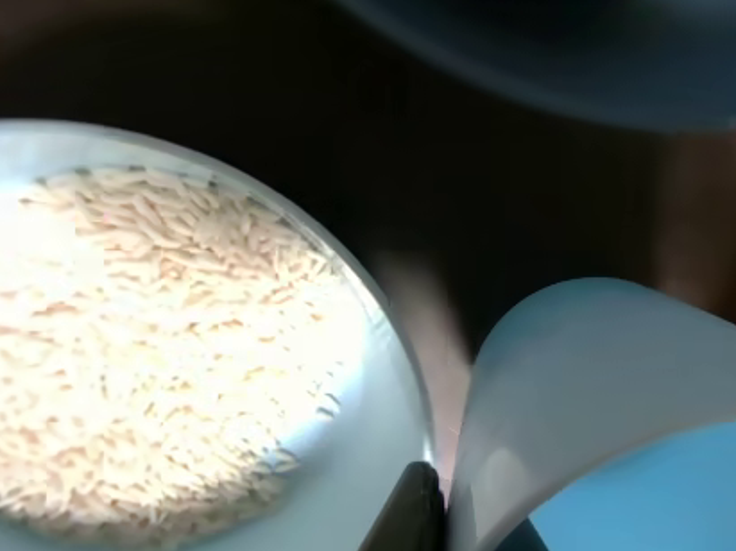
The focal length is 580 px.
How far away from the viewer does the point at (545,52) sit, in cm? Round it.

11

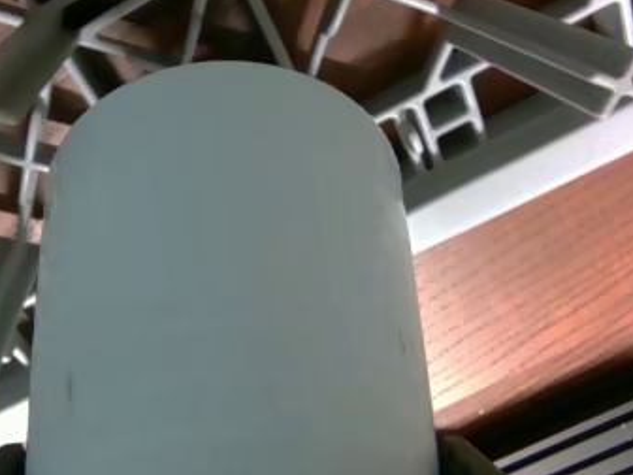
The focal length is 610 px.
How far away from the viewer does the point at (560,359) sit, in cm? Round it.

29

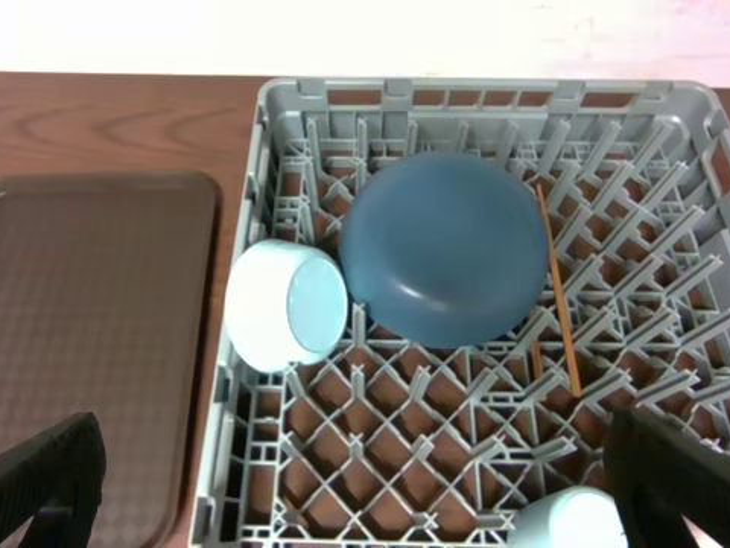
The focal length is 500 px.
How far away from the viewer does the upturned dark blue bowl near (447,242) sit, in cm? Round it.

43

